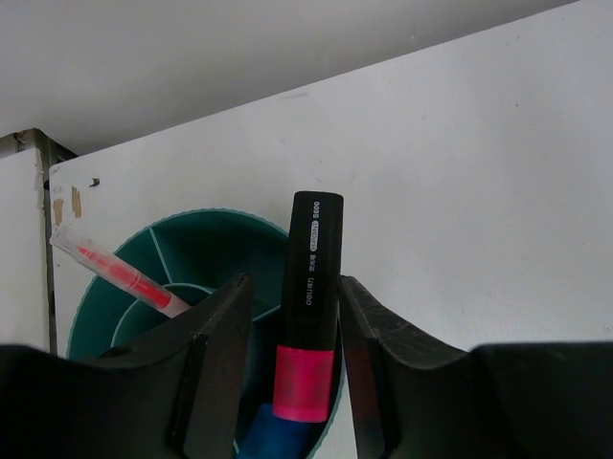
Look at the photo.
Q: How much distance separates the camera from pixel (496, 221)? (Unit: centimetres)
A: Approximately 27.1 centimetres
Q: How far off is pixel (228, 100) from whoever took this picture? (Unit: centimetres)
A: Approximately 37.1 centimetres
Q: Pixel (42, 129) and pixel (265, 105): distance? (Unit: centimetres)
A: Approximately 22.2 centimetres
